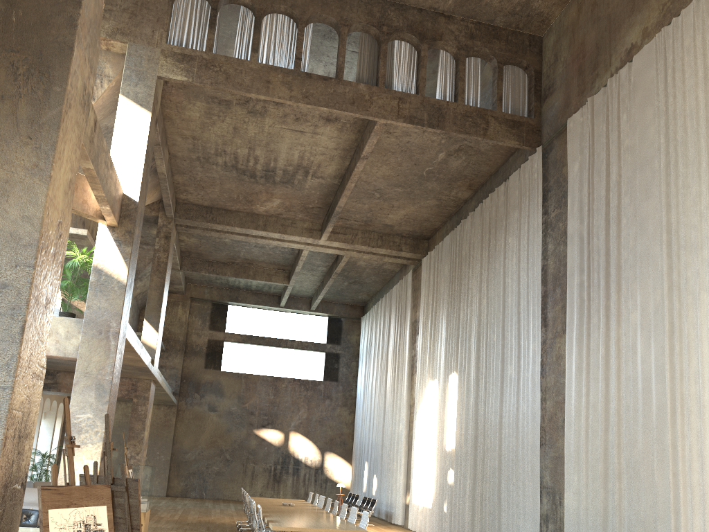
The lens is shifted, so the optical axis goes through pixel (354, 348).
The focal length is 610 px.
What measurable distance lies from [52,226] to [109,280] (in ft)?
22.6

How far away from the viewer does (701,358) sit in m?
7.80

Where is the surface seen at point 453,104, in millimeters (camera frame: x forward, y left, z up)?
(12853, -2099, 5138)

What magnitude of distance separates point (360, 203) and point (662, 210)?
1022cm

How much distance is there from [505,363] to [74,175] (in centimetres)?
1042

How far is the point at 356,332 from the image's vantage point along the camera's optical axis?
29084mm

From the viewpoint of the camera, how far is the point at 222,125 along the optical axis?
557 inches

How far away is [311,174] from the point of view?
1627cm

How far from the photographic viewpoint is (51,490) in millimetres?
3789

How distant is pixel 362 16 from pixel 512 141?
13.4 ft

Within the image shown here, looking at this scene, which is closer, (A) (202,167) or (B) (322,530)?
(B) (322,530)

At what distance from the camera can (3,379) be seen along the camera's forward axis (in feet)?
12.4

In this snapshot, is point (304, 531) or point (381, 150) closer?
point (304, 531)

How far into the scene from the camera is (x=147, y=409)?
17395mm

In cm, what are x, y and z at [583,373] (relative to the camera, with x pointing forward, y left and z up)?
(1048, -394, -43)

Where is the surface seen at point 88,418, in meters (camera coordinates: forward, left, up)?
(10.22, 4.47, -1.18)

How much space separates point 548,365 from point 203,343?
18831 mm

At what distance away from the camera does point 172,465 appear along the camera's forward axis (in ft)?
86.1

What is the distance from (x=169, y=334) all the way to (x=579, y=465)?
2062cm

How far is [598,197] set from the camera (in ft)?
34.6

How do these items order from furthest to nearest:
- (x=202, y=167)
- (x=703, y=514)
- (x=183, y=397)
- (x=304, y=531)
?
(x=183, y=397) → (x=202, y=167) → (x=304, y=531) → (x=703, y=514)

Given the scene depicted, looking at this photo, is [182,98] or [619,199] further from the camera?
[182,98]

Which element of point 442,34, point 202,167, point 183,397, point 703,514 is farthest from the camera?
point 183,397
